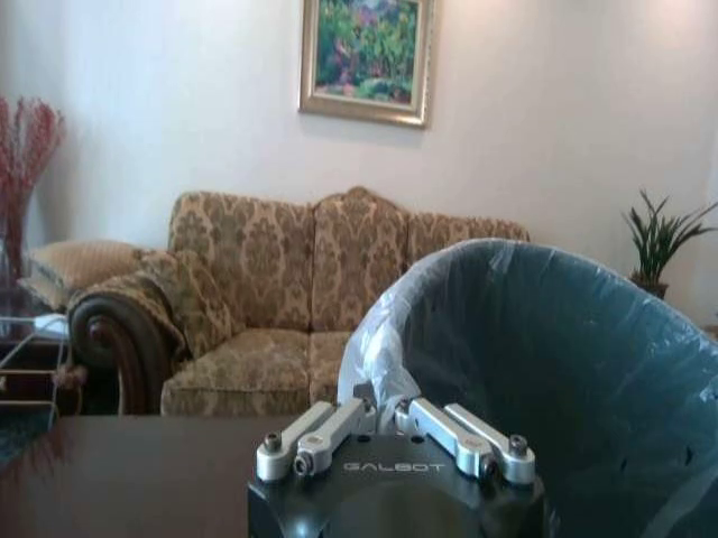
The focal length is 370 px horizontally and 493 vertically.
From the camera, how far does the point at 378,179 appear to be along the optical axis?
235.3cm

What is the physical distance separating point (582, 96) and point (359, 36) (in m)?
1.57

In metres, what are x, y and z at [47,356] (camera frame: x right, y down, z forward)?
(-1.208, 0.250, 1.382)

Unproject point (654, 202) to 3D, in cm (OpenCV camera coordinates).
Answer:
(213.6, -37.2, 266.7)

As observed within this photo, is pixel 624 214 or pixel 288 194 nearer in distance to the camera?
pixel 288 194

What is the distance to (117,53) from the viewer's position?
2.06 m

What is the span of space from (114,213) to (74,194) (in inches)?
8.81

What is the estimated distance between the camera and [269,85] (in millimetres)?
2209

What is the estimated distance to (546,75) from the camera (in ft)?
8.07

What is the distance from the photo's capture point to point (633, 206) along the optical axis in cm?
264.0

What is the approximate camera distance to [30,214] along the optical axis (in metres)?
2.06

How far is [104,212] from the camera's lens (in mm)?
2115

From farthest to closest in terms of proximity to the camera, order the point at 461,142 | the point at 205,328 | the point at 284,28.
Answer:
the point at 461,142, the point at 284,28, the point at 205,328

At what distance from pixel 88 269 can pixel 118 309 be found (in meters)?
0.51

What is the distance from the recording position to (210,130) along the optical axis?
7.136 feet

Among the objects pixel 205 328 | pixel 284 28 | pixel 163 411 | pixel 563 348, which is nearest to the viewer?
pixel 563 348

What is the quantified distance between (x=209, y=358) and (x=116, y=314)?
0.35 m

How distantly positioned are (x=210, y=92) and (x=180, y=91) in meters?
0.17

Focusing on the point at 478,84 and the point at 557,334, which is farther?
the point at 478,84

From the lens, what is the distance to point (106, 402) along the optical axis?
1.41 meters

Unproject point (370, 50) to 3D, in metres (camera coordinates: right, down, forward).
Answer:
(0.042, -1.018, 2.260)

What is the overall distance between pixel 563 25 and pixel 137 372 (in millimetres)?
2887
